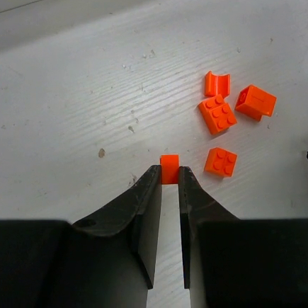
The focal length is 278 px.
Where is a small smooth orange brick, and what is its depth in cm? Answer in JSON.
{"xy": [169, 166], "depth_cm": 15.0}
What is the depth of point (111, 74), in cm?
18.6
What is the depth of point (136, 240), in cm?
7.1
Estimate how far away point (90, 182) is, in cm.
17.2
